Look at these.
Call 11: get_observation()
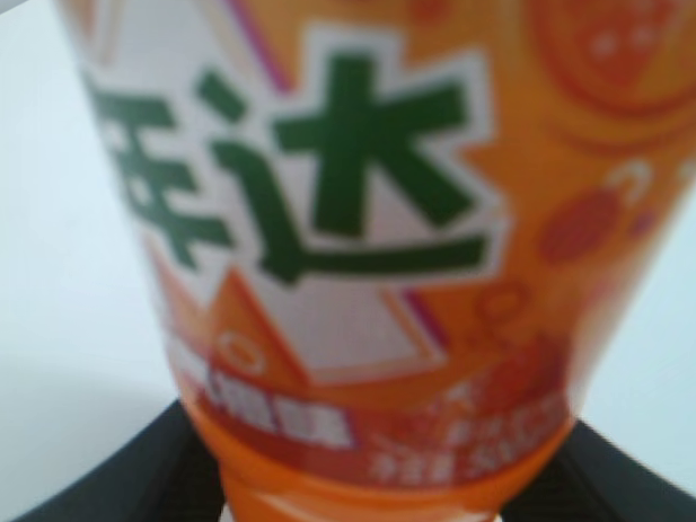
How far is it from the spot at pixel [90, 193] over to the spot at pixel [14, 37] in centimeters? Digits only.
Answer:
17.5
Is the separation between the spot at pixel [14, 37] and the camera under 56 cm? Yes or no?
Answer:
yes
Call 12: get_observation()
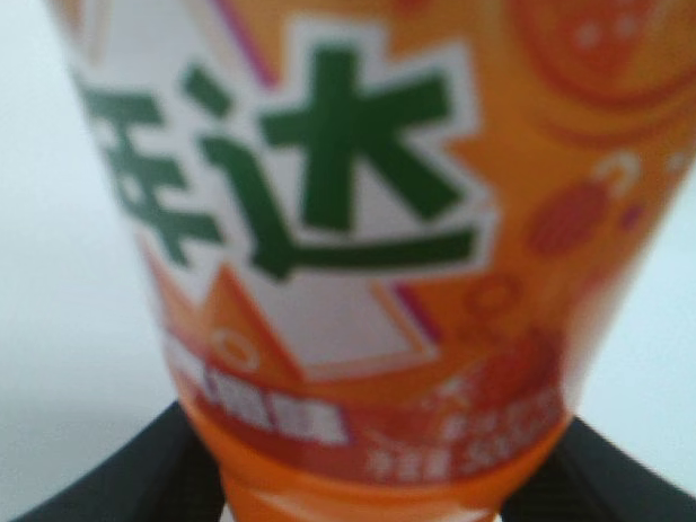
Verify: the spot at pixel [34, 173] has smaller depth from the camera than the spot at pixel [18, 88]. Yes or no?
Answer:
yes
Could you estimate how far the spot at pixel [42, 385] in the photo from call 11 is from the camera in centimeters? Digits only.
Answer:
17.8
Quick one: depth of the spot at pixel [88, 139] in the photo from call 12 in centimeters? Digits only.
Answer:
28.5
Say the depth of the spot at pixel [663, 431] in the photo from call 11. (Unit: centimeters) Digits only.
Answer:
17.8
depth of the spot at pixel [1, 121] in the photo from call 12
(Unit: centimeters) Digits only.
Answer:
29.0
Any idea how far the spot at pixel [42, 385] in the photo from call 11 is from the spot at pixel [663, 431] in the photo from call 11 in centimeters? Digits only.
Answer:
19.6
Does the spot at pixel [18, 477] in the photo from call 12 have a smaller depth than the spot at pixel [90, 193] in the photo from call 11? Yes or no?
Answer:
yes
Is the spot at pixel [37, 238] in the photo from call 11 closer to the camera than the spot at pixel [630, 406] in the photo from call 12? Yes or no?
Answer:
no
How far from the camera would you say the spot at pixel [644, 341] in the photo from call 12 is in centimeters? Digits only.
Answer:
20.2
